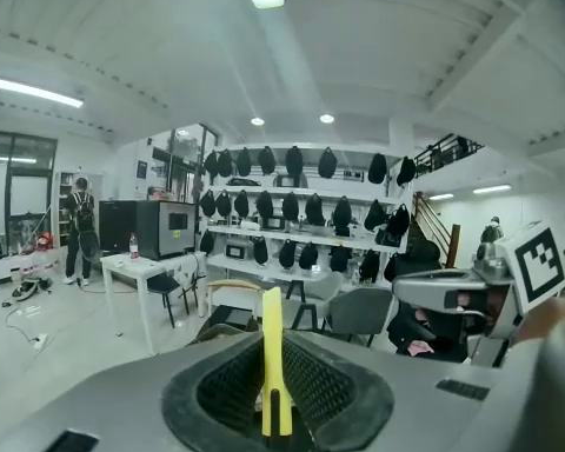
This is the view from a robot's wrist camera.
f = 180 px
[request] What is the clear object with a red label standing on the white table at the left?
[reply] A bottle
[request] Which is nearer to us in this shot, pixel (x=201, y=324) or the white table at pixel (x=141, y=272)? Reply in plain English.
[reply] The white table at pixel (x=141, y=272) is closer.
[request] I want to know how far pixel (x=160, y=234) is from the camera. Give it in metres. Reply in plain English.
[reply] It's roughly 1.17 m from the lens.
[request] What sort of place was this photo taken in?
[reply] It was taken indoors, in a large white room like a workshop or lab with shelves along the wall.
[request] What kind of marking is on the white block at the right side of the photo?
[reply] It has a black square marker with a blocky white pattern inside.
